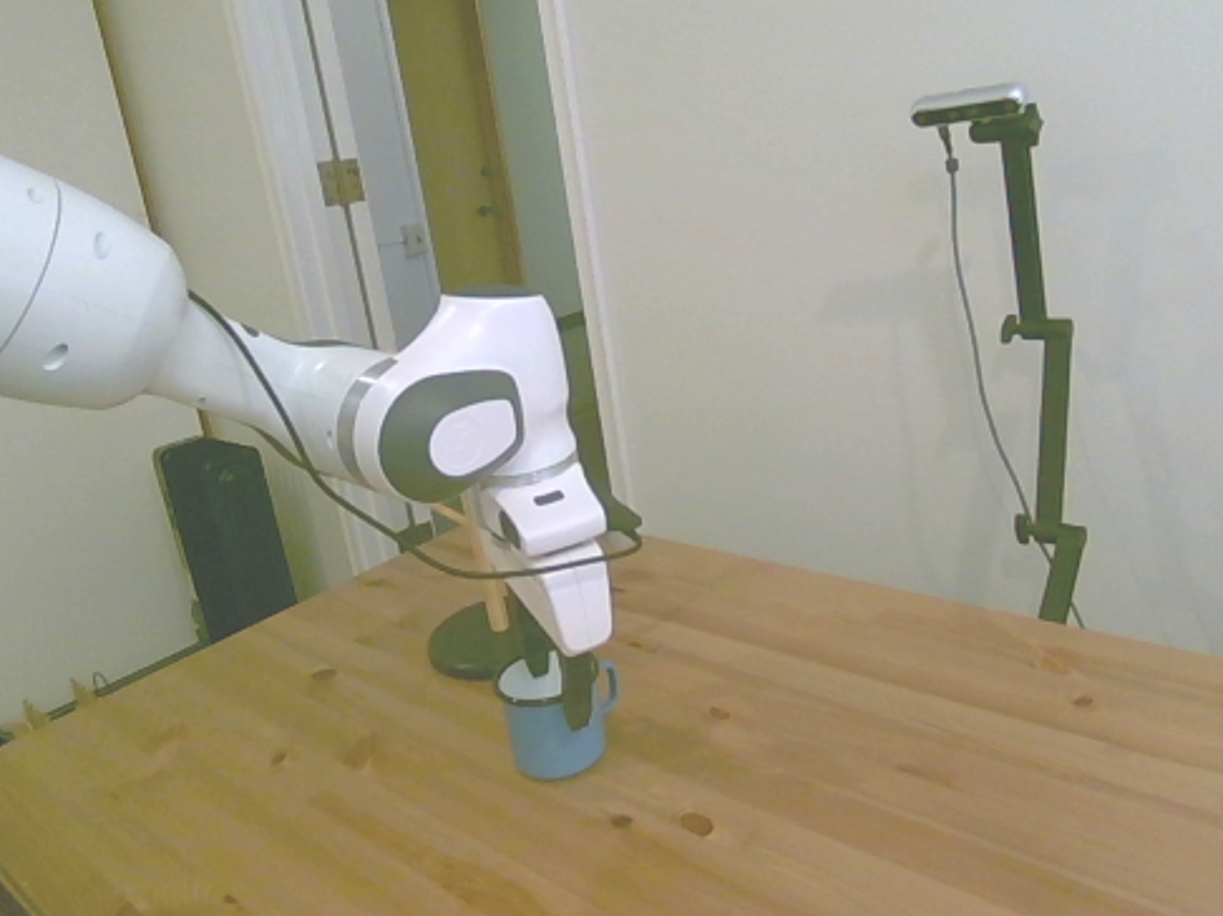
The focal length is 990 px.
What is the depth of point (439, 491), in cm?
64.0
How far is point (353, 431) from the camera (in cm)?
63.5
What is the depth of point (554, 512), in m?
0.697
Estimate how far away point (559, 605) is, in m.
0.685
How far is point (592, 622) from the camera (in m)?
0.697
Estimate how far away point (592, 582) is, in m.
0.694
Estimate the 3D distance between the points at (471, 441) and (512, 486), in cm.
7.8
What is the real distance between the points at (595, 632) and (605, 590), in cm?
3.1
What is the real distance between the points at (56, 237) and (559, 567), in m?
0.366
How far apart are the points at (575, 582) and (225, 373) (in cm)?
26.9
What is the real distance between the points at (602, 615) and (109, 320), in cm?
37.2
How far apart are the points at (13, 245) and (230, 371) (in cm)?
21.3
